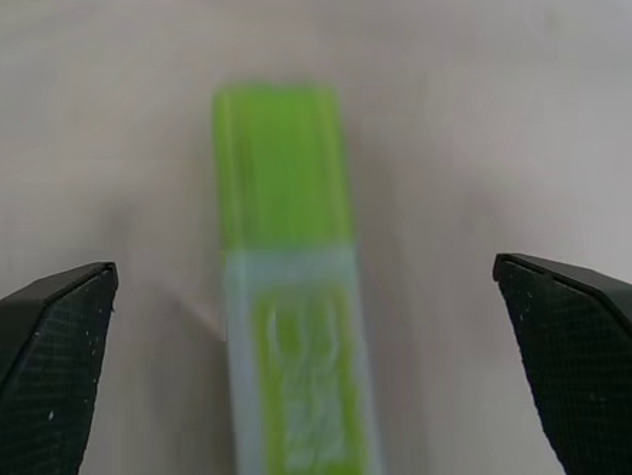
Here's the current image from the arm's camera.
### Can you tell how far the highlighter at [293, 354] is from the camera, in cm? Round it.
10cm.

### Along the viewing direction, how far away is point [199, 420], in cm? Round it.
11cm.

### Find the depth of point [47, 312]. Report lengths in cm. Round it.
7cm.

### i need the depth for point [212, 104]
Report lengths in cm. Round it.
12cm.

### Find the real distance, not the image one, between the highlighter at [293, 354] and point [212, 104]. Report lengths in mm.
57mm.

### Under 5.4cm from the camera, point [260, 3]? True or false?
False.

